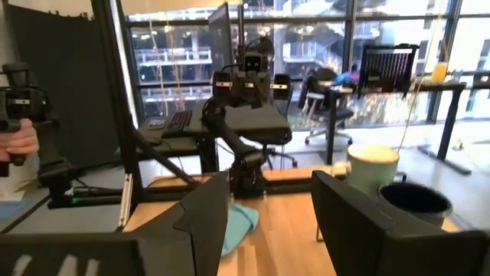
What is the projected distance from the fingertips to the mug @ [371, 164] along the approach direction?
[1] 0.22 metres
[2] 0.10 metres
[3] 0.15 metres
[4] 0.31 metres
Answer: [4]
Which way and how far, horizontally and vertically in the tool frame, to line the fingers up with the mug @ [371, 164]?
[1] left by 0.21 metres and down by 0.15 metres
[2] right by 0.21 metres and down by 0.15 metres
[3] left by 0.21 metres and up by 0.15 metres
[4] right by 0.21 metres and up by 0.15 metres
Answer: [2]
